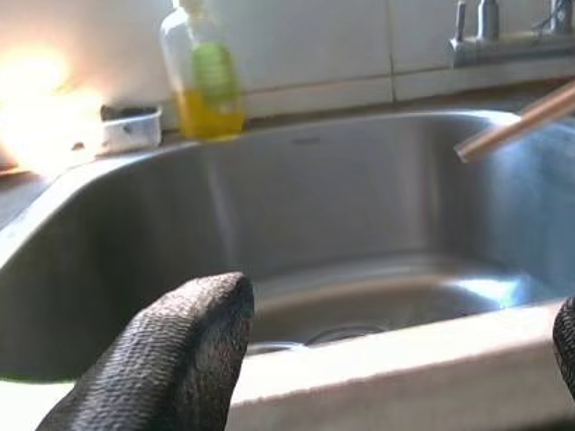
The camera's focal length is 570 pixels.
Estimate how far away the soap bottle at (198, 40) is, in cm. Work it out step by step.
Real span ~ 6.0 cm
Edge pixels: (164, 48), (222, 35)
Span in pixels = sqrt((222 - 164)**2 + (48 - 35)**2) = 59 px
Distance from the camera = focal length * real span / span in pixels = 570 * 6.0 / 59 = 58.0 cm
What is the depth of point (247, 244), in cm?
63.1
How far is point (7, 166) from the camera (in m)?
0.532
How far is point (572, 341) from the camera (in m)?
0.097
